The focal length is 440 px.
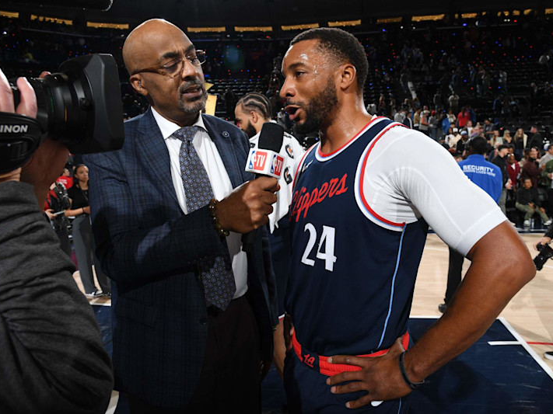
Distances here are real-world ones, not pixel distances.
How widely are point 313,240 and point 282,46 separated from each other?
917 inches

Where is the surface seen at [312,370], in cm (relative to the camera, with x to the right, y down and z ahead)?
(12, 54, 143)

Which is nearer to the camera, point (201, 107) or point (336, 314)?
point (336, 314)

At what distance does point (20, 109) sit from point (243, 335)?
3.74ft

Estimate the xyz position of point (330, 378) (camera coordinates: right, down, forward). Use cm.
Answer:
(17, 53, 133)

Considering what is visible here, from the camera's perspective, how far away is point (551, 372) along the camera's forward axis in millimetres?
3309

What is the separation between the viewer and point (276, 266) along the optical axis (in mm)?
3825

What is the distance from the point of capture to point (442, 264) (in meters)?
6.68

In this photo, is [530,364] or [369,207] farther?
[530,364]

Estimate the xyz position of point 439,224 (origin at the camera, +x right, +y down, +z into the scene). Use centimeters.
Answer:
(45, 5, 118)

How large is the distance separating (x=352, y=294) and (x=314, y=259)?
0.17 m

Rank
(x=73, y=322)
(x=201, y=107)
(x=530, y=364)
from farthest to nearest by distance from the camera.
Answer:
(x=530, y=364) > (x=201, y=107) > (x=73, y=322)

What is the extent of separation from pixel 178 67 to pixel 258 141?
62 centimetres

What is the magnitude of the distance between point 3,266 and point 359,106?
130 cm

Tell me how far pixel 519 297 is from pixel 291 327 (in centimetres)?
458

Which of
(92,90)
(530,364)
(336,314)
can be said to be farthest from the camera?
(530,364)

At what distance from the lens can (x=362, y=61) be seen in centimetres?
167

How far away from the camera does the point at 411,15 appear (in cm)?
2380

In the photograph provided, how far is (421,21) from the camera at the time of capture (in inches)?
929

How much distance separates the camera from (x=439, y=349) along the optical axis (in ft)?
3.89

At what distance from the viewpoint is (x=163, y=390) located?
4.81 feet

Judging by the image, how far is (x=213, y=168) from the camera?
175 centimetres

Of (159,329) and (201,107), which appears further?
(201,107)
